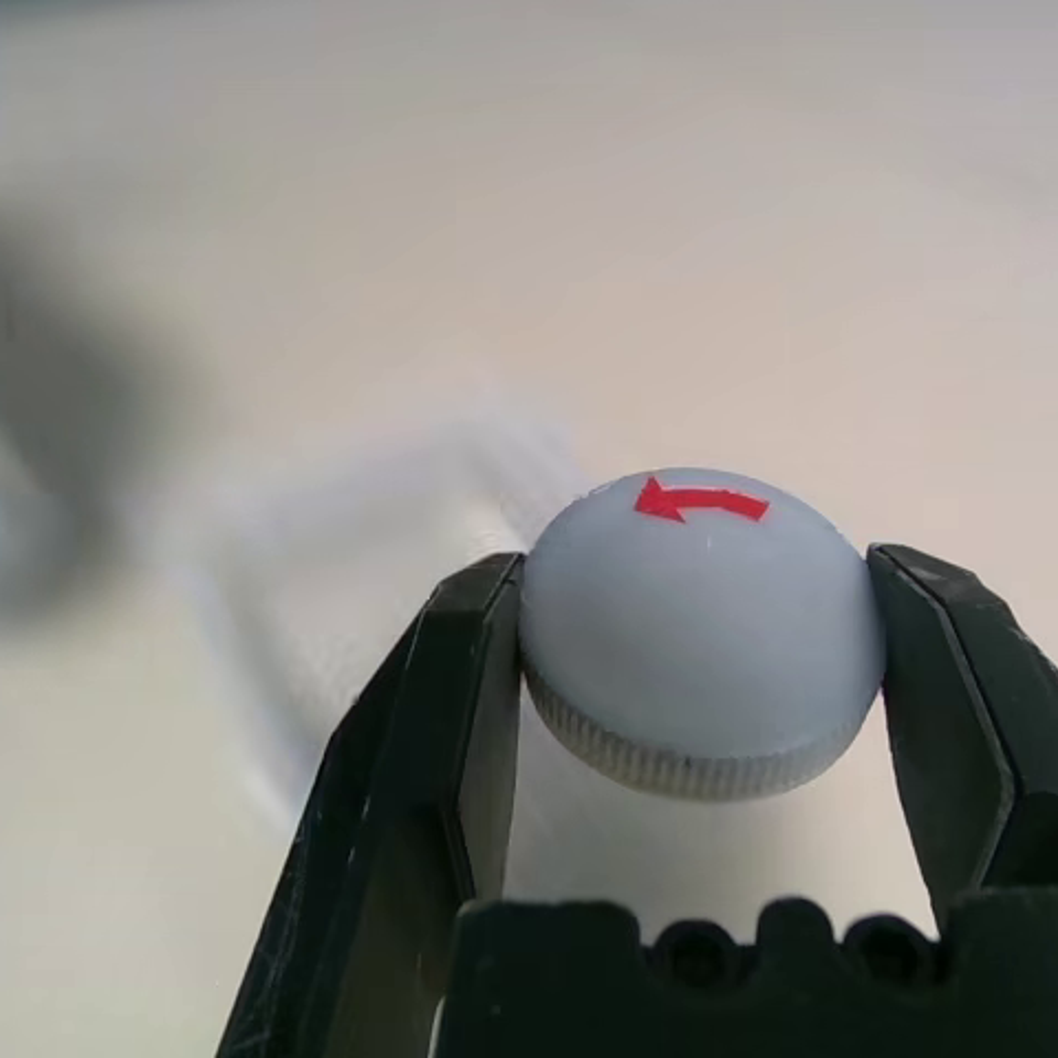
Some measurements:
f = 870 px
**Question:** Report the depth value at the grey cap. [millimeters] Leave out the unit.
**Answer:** 113

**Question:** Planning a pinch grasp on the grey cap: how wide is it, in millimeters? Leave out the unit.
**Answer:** 49

